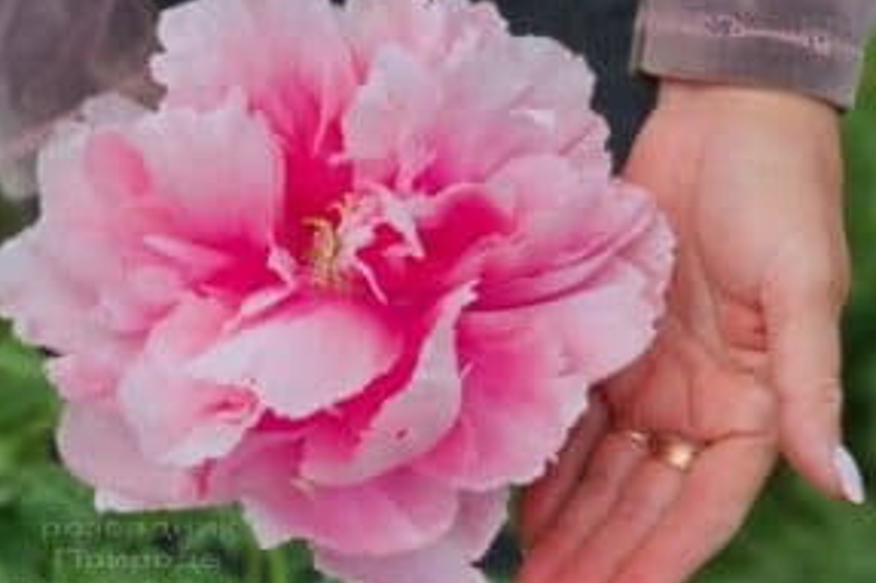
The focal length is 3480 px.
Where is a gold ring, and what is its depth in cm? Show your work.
Pixel: (666, 447)
Opposite edges: (621, 431), (694, 456)
Size in the image = √((694 - 621)² + (456 - 431)²) = 77 px
Real size ≈ 2.2 cm
Depth = focal length × real size / size in the image = 3480 × 2.2 / 77 = 99.4 cm
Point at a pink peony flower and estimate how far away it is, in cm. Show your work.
Pixel: (337, 270)
Opposite edges: (50, 361), (636, 190)
Size in the image = √((636 - 50)² + (361 - 190)²) = 610 px
Real size ≈ 15.9 cm
Depth = focal length × real size / size in the image = 3480 × 15.9 / 610 = 90.7 cm
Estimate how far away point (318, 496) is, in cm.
91.0
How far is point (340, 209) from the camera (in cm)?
90.8
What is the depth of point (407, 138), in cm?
89.3
